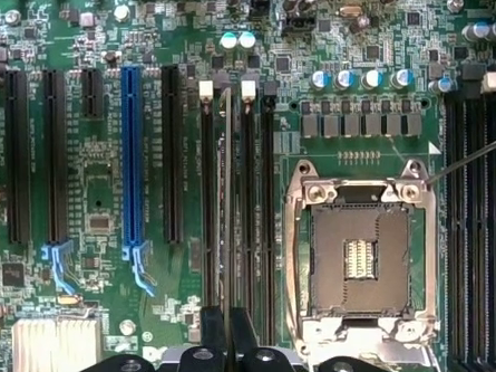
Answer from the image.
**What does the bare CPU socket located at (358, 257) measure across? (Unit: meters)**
0.05 m

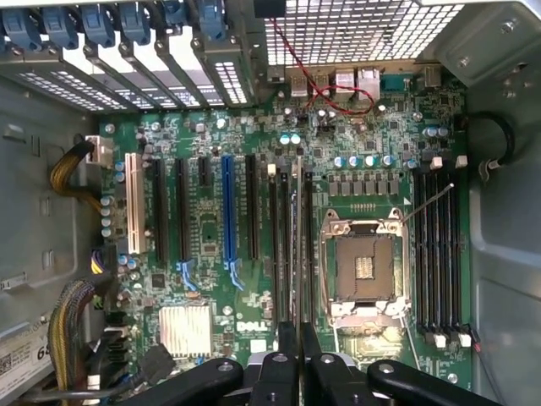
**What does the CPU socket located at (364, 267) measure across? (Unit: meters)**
0.08 m

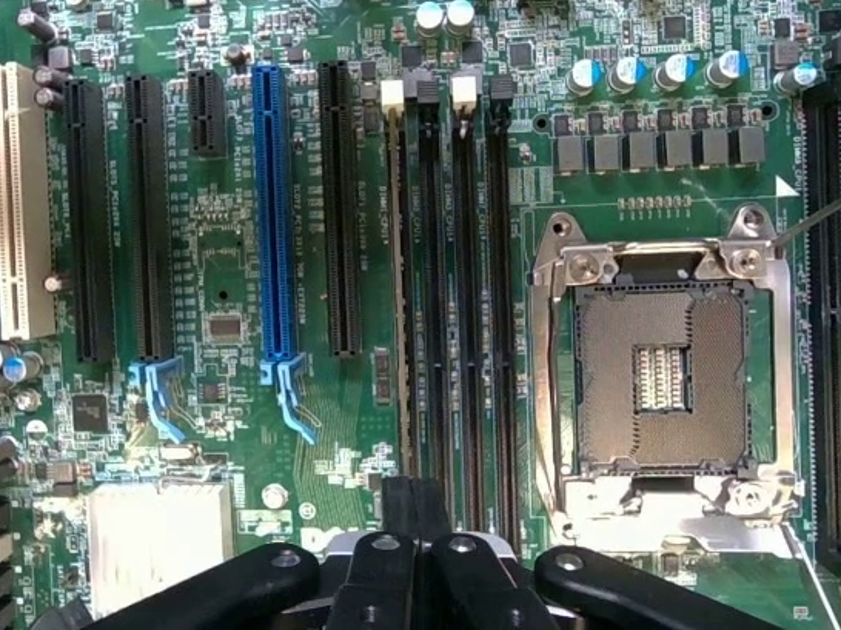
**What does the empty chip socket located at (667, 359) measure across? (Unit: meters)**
0.05 m

